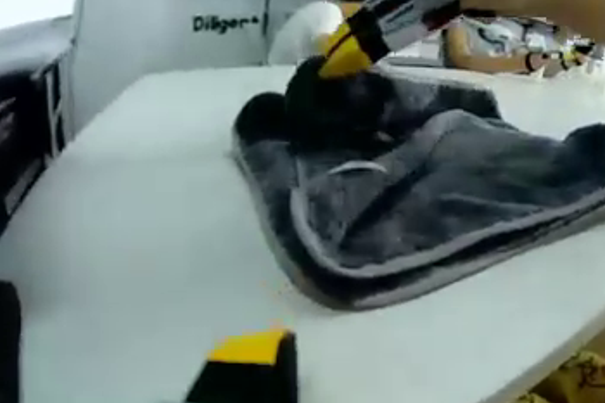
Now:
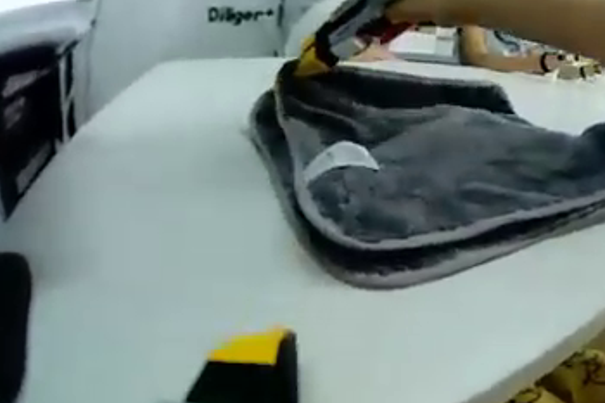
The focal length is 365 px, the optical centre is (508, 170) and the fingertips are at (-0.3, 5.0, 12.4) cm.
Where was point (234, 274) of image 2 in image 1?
[220, 298]
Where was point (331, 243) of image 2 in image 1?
[315, 264]
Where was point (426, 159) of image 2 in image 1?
[408, 171]
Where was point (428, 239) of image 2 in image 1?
[407, 261]
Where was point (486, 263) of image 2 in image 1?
[467, 279]
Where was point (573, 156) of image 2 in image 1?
[555, 162]
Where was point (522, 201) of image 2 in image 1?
[503, 212]
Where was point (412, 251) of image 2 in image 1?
[391, 276]
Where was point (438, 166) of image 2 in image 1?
[419, 178]
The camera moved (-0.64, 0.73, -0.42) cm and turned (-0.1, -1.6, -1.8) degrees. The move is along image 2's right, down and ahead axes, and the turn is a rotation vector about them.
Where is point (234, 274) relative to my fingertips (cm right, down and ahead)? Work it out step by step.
Match in image 1: (220, 298)
Lens distortion: too large to triangulate
Depth by eye ≈ 13.9 cm
Right of the camera ≈ -13.7 cm
Down from the camera ≈ 5.2 cm
From the fingertips = (right, down, depth) − fingertips = (-13.7, 5.2, 13.9) − (-0.3, 5.0, 12.4) = (-13.4, 0.2, 1.5) cm
Would the fingertips close on that exact spot? no
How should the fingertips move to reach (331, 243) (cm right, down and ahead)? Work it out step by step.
Match in image 1: (315, 264)
Lens distortion: too large to triangulate
Depth by eye ≈ 17.6 cm
Right of the camera ≈ -9.5 cm
Down from the camera ≈ 3.8 cm
From the fingertips = (right, down, depth) − fingertips = (-9.5, 3.8, 17.6) − (-0.3, 5.0, 12.4) = (-9.2, -1.2, 5.2) cm
Would the fingertips close on that exact spot? no
